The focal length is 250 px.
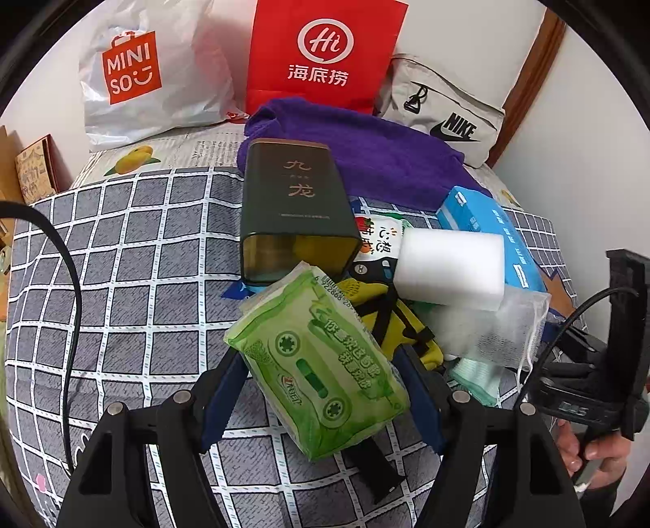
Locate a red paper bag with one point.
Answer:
(320,56)

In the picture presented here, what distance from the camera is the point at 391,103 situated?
37.3 centimetres

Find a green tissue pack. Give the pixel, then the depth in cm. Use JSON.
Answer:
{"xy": [320, 365], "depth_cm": 8.9}

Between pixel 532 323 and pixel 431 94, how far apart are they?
1.467 ft

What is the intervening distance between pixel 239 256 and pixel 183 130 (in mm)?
281

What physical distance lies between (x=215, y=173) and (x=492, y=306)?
0.276 m

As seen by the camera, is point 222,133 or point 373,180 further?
point 222,133

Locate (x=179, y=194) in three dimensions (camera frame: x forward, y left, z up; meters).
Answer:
(0.206, 0.139, 0.086)

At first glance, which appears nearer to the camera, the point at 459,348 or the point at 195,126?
the point at 459,348

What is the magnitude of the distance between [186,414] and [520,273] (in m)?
0.284

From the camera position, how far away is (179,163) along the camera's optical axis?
25.2 centimetres

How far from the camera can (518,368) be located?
5.04 inches

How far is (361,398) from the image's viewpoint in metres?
0.088

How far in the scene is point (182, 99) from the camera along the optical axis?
23.3cm

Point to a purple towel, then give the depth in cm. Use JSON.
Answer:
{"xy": [365, 154], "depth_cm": 33.6}

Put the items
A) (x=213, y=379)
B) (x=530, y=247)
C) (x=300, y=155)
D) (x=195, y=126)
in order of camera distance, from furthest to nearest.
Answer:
(x=530, y=247)
(x=195, y=126)
(x=300, y=155)
(x=213, y=379)

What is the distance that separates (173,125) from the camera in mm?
264

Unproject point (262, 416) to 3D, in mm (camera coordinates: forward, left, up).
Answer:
(134, 35, -82)

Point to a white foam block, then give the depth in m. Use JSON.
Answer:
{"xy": [449, 267], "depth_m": 0.153}

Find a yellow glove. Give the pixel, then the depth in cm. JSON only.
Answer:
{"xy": [394, 321], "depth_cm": 18.1}

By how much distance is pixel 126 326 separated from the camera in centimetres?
14.5

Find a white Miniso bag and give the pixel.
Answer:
[150, 73]

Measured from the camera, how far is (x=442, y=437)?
6.0 cm
